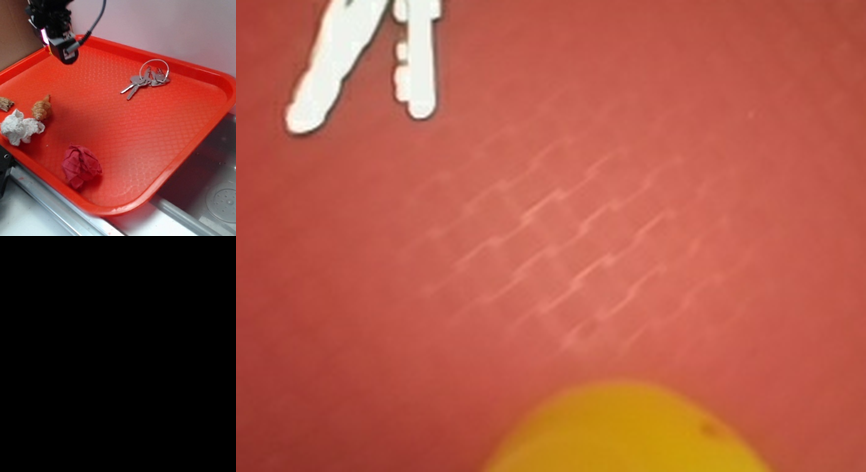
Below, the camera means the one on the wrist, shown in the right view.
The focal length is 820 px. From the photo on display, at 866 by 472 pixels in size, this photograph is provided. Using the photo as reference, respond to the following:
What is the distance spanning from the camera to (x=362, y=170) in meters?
0.166

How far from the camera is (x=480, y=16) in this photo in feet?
0.561

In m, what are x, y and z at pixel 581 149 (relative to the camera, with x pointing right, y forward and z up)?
(0.006, 0.169, 0.018)

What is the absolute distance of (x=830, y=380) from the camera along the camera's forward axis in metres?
0.166

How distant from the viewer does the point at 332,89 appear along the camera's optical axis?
6.55 inches

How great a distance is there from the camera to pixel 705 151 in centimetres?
17.1

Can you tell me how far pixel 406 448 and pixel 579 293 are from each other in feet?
0.150

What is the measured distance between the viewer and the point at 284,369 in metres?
0.161

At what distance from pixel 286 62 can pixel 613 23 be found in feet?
0.215

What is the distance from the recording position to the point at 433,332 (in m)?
0.163

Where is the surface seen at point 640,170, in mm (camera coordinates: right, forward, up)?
(18, 169, 14)

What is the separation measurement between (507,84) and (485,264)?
3.7 cm

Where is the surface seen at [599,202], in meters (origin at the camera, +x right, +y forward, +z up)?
(0.009, 0.168, 0.007)

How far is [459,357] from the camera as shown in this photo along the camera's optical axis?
163 mm

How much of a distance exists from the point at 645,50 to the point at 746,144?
0.094 ft

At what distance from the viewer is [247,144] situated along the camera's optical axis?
0.543 feet
